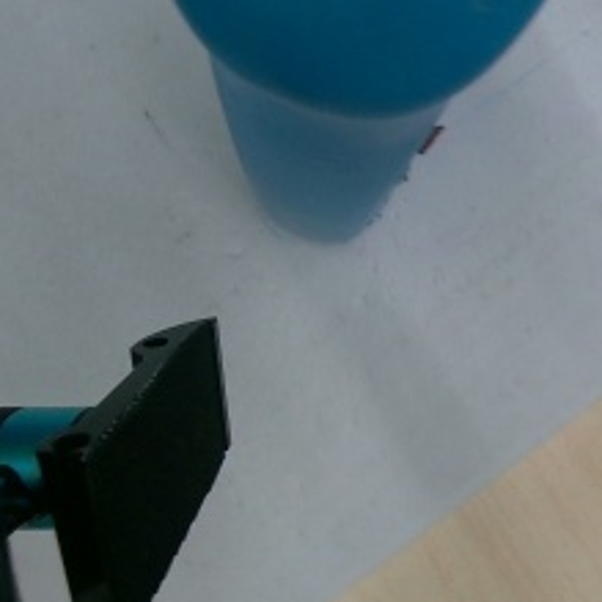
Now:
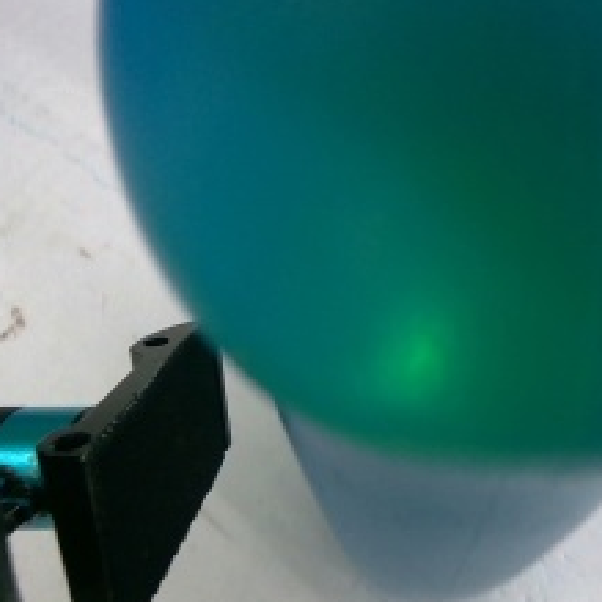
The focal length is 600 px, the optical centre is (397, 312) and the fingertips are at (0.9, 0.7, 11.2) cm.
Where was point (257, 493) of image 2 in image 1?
[196, 126]
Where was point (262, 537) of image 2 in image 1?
[194, 153]
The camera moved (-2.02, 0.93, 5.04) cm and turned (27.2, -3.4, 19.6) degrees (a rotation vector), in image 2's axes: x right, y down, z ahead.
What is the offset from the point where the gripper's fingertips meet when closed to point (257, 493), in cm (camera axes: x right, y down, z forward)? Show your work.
Same point in image 1: (196, 126)
Lens distortion: small
Without the rotation = (196, 126) rotated by (-27.2, 3.4, -19.6) degrees = (235, 483)
Shift in x = 235 - 257 = -22 px
Pixels from centre = 235 - 397 = -162 px
Depth = (focal length * move right - pixels from centre * move ahead) / shift = (600 * (-2.02) - (-162) * 5.04) / (-22) = (-1212 - (-816.48)) / (-22) = -395.52 / (-22) = 18.0 cm
Right of the camera = (x - centre x) * depth / focal length = (257 - 397) * 18.0 / 600 = -4.2 cm
Down from the camera = (y - centre y) * depth / focal length = (493 - 312) * 18.0 / 600 = 5.4 cm
Offset = (right, down, depth) - fingertips = (-4.2, 5.4, 18.0) - (0.9, 0.7, 11.2) = (-5.1, 4.7, 6.8) cm
Would the fingertips close on that exact spot? no
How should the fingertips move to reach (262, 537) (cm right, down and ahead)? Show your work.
Same point in image 1: (194, 153)
Lens distortion: small, but the shift is too small to rely on once the turn is undone
Depth ~ 17.2 cm
Right of the camera = (x - centre x) * depth / focal length = (262 - 397) * 17.2 / 600 = -3.9 cm
Down from the camera = (y - centre y) * depth / focal length = (537 - 312) * 17.2 / 600 = 6.5 cm
Offset = (right, down, depth) - fingertips = (-3.9, 6.5, 17.2) - (0.9, 0.7, 11.2) = (-4.8, 5.8, 6.0) cm
Would the fingertips close on that exact spot? no
